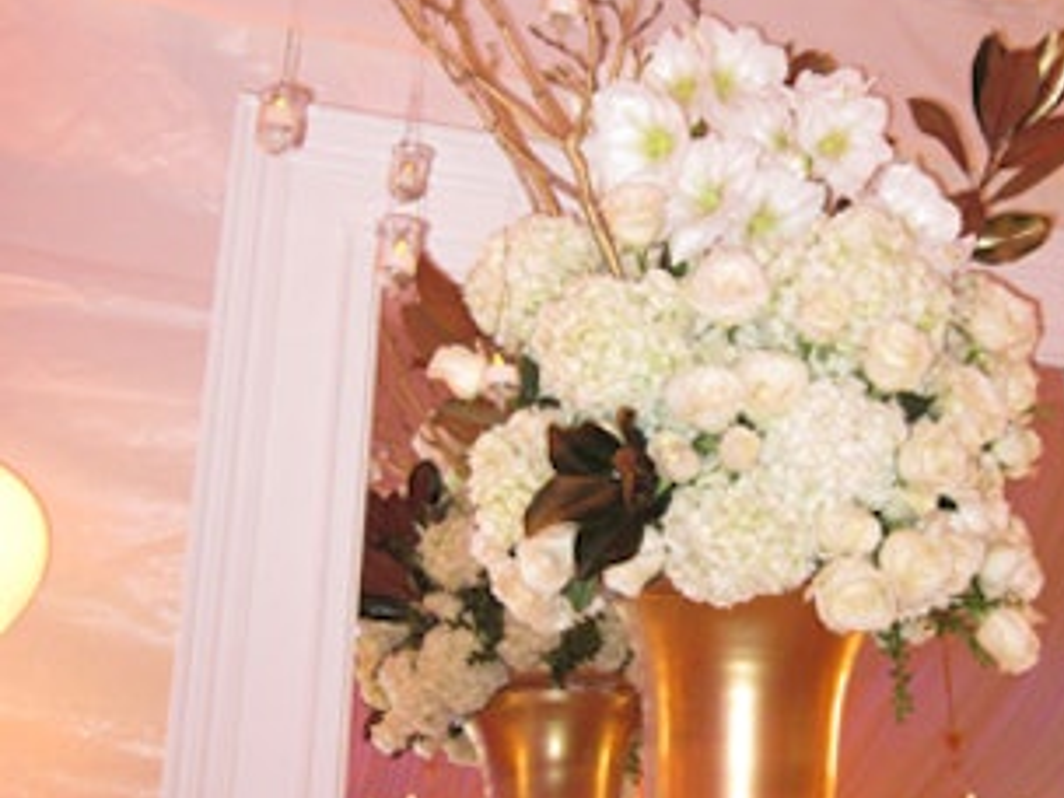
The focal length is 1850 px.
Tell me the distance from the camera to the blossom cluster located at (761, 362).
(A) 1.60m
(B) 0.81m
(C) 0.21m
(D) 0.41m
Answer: A
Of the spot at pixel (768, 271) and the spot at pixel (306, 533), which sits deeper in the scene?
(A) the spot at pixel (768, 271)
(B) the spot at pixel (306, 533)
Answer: B
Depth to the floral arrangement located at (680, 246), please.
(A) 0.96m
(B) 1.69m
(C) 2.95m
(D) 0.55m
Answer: B
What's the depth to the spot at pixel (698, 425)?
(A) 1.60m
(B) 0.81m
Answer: A
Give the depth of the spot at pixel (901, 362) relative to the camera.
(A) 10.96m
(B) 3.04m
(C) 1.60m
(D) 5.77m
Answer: C
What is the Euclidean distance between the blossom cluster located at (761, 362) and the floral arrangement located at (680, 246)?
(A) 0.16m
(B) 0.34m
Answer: A
